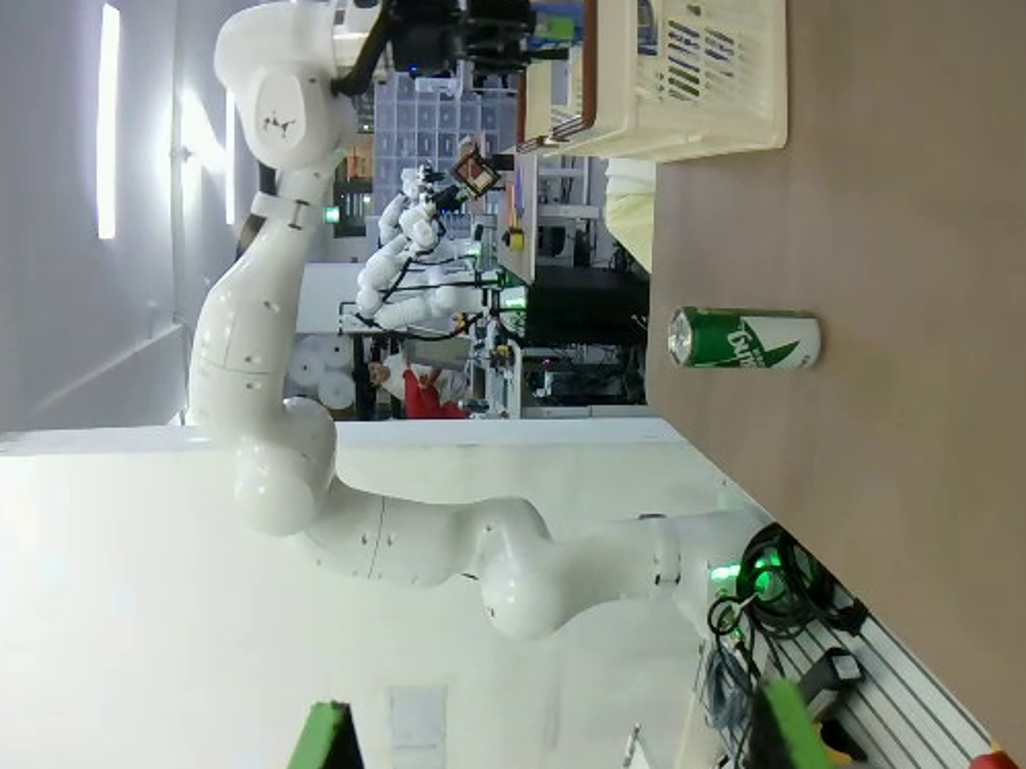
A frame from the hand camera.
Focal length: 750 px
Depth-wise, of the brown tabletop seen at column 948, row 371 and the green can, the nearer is the brown tabletop.
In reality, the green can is 4.8 cm wide.
